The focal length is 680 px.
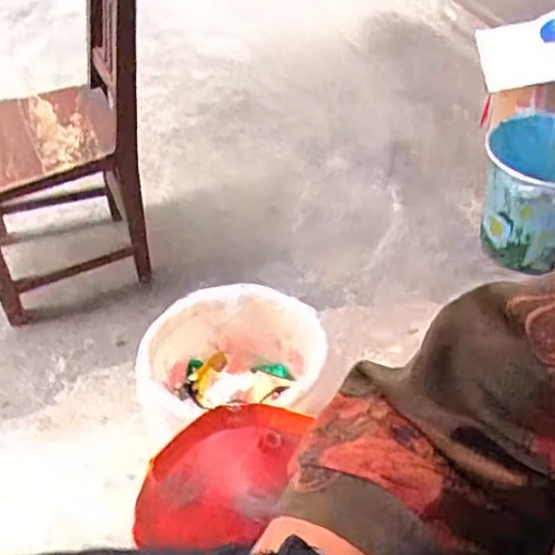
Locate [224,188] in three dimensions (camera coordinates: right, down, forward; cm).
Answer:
(-11.3, -19.0, 143.9)

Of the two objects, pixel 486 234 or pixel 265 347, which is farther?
pixel 486 234

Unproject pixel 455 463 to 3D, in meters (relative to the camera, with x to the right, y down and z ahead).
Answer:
(0.077, 0.080, 0.304)

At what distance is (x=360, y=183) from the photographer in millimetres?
1323

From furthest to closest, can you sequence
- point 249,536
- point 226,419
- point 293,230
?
1. point 293,230
2. point 249,536
3. point 226,419

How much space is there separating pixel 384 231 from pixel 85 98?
60.2cm

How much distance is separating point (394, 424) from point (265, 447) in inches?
18.66

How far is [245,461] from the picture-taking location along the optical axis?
0.778 meters

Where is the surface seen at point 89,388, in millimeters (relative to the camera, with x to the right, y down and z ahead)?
(-305, 180, 1096)

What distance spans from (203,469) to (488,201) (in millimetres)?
641

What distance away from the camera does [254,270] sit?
126.2 cm

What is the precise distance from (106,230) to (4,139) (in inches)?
12.85

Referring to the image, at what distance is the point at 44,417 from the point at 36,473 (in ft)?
0.320

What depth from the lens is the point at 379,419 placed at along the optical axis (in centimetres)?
31.4

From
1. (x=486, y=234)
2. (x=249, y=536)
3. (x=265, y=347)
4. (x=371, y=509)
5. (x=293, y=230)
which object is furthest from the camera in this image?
(x=293, y=230)

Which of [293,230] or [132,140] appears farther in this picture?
[293,230]

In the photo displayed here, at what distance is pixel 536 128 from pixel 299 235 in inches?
17.73

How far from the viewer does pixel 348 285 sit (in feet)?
3.946

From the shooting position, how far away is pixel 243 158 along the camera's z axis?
1.442 metres

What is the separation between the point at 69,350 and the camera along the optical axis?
1158mm

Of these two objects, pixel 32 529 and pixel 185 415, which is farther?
pixel 32 529

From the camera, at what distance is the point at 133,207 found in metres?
1.156

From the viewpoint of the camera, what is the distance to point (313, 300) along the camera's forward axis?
48.51 inches
